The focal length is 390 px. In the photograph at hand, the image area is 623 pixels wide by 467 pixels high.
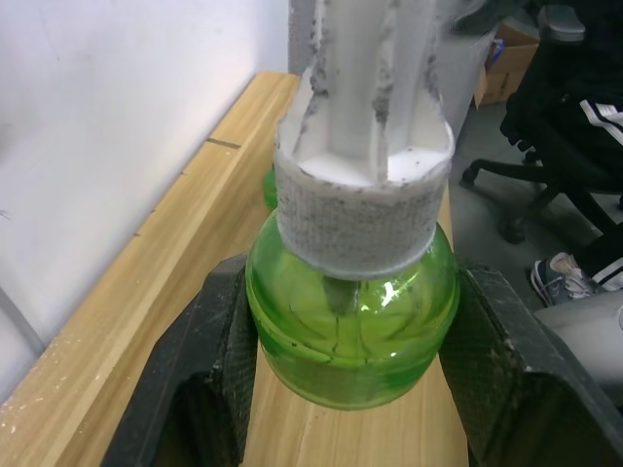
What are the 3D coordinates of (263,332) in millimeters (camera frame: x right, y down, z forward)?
(-9, 19, 72)

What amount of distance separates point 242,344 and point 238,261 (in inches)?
0.74

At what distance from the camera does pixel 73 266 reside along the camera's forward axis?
30.3 centimetres

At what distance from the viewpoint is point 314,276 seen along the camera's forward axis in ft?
0.207

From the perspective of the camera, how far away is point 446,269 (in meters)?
0.071

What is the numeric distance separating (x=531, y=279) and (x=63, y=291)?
109.9 cm

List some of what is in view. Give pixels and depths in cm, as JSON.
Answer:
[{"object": "bottle", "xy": [350, 330], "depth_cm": 6.3}]

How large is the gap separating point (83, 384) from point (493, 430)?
0.913 feet

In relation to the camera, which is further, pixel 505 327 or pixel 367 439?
pixel 367 439

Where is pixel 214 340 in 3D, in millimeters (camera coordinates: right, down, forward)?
(-16, 17, 62)

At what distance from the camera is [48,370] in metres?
0.264

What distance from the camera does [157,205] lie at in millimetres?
389

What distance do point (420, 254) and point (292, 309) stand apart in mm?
23

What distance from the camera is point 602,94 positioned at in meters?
0.862

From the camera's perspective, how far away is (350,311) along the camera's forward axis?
63 mm

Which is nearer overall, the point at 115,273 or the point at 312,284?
the point at 312,284

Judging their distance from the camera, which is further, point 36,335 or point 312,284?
point 36,335

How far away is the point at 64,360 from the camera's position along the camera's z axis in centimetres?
26.9
